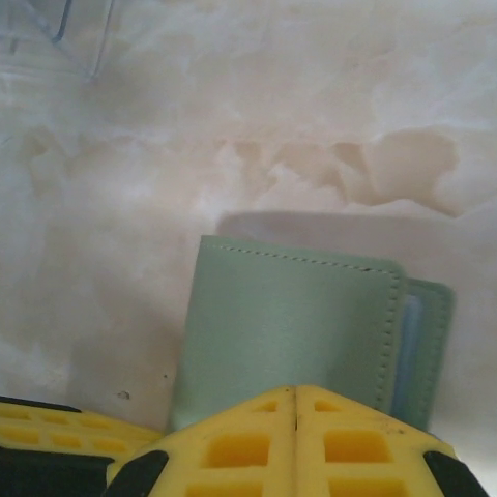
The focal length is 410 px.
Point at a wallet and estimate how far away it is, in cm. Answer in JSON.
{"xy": [280, 316], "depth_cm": 11.8}
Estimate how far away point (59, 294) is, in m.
0.163
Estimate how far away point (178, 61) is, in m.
0.157
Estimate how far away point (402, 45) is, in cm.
13.6
